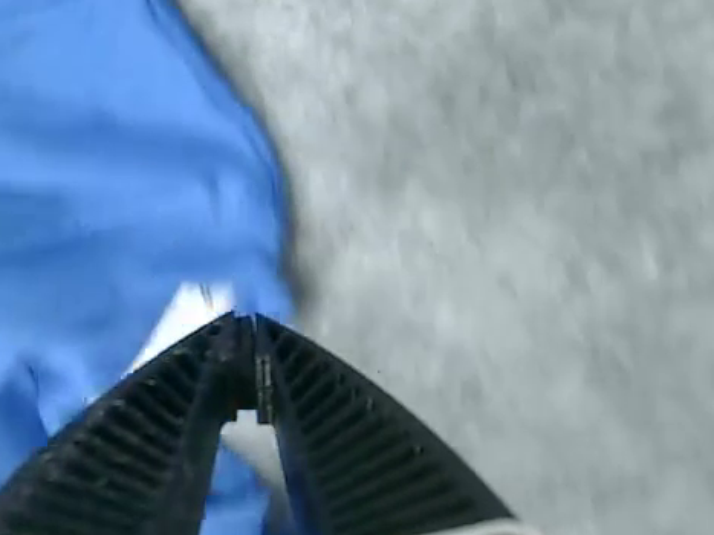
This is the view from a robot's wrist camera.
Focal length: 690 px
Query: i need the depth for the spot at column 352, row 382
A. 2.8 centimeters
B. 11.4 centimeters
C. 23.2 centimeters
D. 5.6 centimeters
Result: B. 11.4 centimeters
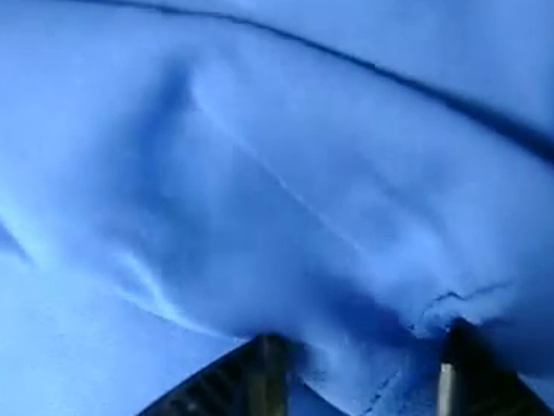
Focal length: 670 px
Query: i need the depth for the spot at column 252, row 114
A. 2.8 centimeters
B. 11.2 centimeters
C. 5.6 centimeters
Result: B. 11.2 centimeters
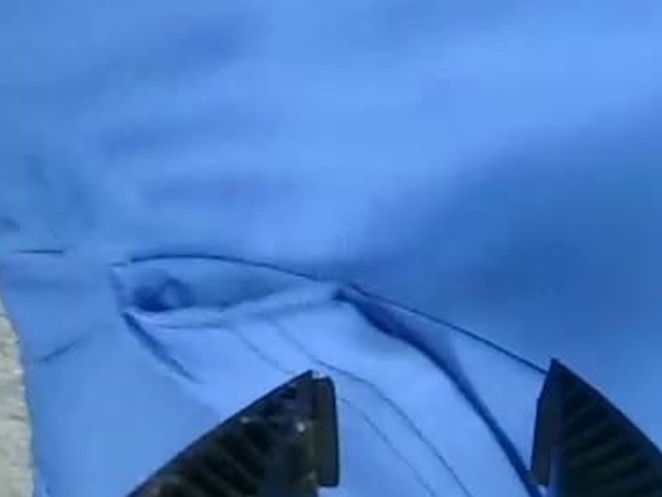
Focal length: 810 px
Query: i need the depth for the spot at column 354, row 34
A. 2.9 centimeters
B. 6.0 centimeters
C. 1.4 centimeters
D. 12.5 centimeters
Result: D. 12.5 centimeters
